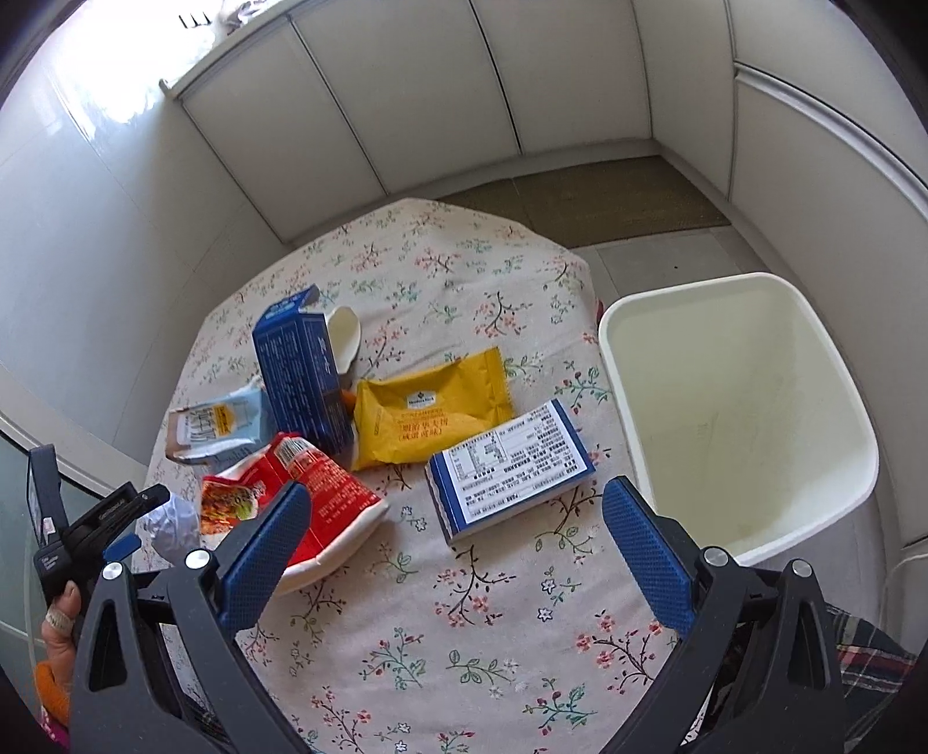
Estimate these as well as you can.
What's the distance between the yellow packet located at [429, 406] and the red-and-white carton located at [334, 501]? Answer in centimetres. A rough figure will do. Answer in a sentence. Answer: The distance from the yellow packet located at [429, 406] to the red-and-white carton located at [334, 501] is 10 centimetres.
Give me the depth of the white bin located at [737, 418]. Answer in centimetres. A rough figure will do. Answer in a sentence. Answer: Looking through the camera, the white bin located at [737, 418] is about 36 centimetres away.
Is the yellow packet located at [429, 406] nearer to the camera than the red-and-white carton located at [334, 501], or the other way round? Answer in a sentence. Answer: Depth-wise, of the red-and-white carton located at [334, 501] and the yellow packet located at [429, 406], the nearer is the red-and-white carton.
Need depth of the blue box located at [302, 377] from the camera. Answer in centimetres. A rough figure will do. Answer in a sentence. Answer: The range from the camera to the blue box located at [302, 377] is 25 centimetres.
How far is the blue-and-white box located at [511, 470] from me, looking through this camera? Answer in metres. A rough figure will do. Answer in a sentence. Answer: The distance from the camera to the blue-and-white box located at [511, 470] is 0.21 metres.
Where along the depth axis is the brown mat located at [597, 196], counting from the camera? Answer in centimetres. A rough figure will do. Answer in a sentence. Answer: The estimated depth of the brown mat located at [597, 196] from the camera is 75 centimetres.
